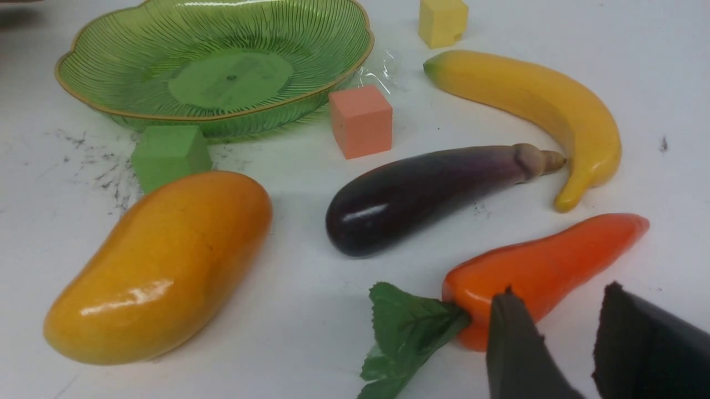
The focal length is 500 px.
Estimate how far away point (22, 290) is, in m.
0.28
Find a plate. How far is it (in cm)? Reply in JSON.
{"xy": [228, 65], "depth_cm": 46.0}
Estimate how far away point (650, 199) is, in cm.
31.8
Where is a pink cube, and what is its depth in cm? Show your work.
Location: (361, 108)
Endpoints: (356, 88), (369, 154)
Size in the image = √((369 - 356)² + (154 - 88)²) = 67 px
Physical size ≈ 4.6 cm
Distance from the camera = focal length × physical size / size in the image = 500 × 4.6 / 67 = 34.3 cm
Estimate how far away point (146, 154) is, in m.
0.31
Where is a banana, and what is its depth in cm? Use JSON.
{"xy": [508, 83], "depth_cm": 37.1}
